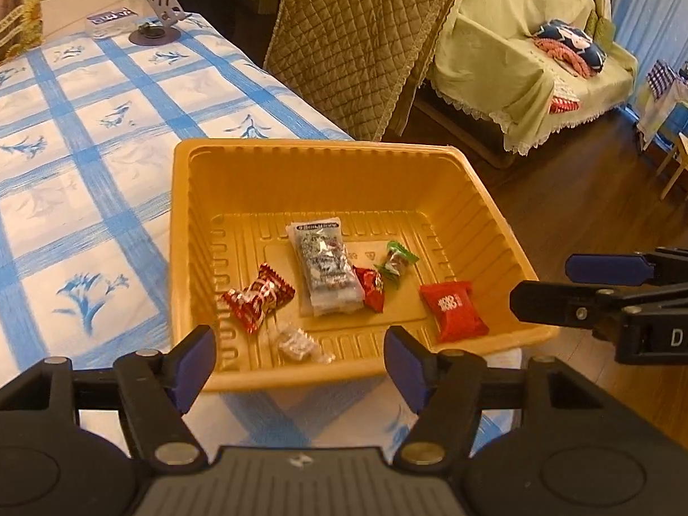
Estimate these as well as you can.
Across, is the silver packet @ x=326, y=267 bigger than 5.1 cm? no
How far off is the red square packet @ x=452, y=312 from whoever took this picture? The distance between the lens and the red square packet @ x=452, y=312 is 31.4 cm.
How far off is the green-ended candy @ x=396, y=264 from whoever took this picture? Looking through the camera, the green-ended candy @ x=396, y=264 is about 35.5 cm away.
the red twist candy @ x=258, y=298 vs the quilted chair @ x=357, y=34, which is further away Of the red twist candy @ x=258, y=298 and the quilted chair @ x=357, y=34, the camera is farther from the quilted chair.
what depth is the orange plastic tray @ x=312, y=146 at The orange plastic tray @ x=312, y=146 lies at roughly 36.1 cm from the camera.
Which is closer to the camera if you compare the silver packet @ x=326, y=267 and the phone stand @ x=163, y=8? In the depth comparison of the silver packet @ x=326, y=267 and the phone stand @ x=163, y=8, the closer one is the silver packet.
